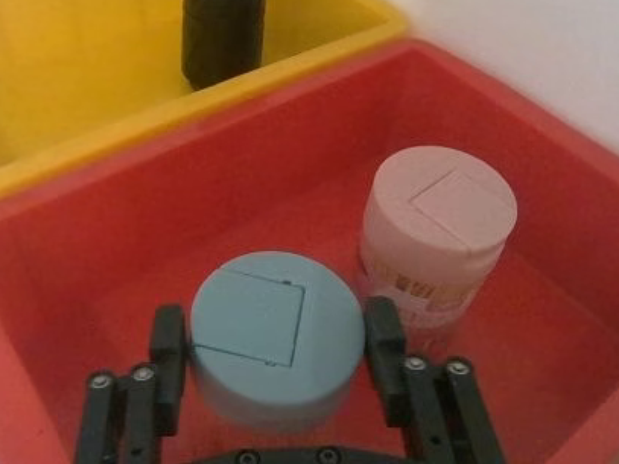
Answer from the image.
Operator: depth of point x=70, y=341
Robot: approximately 23.9 cm
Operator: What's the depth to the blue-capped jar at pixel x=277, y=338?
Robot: approximately 16.8 cm
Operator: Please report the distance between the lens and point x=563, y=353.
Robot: approximately 26.3 cm
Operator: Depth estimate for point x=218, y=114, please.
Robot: approximately 24.4 cm
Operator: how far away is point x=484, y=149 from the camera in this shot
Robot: approximately 28.1 cm
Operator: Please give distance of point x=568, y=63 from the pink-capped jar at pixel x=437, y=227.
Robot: approximately 11.3 cm
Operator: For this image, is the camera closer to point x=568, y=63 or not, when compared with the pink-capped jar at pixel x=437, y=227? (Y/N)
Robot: N
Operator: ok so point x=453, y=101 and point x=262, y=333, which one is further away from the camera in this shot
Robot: point x=453, y=101
